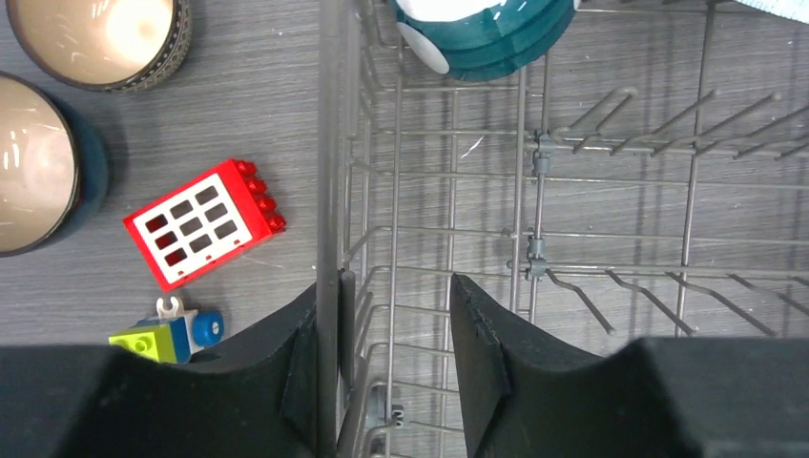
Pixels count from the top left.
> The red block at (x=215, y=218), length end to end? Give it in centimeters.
At its longest, the red block at (x=215, y=218) measures roughly 10.2 centimetres.
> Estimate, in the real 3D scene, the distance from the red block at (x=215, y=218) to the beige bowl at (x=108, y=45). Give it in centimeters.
Going straight from the red block at (x=215, y=218) to the beige bowl at (x=108, y=45) covers 15.7 centimetres.
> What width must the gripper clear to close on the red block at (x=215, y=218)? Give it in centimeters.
The width of the red block at (x=215, y=218) is 6.3 centimetres.
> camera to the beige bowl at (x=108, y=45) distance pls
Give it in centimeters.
Looking through the camera, the beige bowl at (x=108, y=45) is about 30.8 centimetres away.
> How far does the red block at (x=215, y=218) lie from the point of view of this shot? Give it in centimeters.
The photo places the red block at (x=215, y=218) at a depth of 30.2 centimetres.
